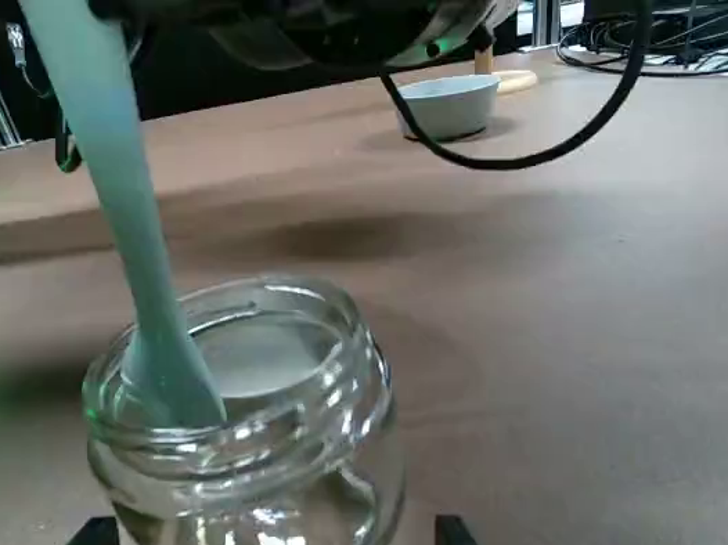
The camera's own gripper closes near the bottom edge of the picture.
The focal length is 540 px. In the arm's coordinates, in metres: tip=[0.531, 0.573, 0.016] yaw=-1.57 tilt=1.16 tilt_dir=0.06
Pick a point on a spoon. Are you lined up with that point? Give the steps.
Spoon: at (137, 249)
Spot straight below the gripper: (281, 521)
Offset right in the picture ≈ -0.018 m
Offset up in the picture ≈ 0.010 m
Picture right, in the arm's axes = (cos(yaw), sin(yaw)) = (cos(-1.57), sin(-1.57)) = (0.001, -1.000)
Picture up, in the arm's axes = (-sin(yaw), cos(yaw)) = (1.000, 0.001)
Move = offset right × picture right + offset up × picture up = -0.018 × (0.001, -1.000) + 0.010 × (1.000, 0.001) = (0.010, 0.018) m
Goal = tip + move = (0.531, 0.573) + (0.010, 0.018) = (0.541, 0.591) m
Length of the move = √(0.010² + 0.018²) = 0.021 m
Lined up (within 0.02 m)? 0.021 ≥ 0.02, so no
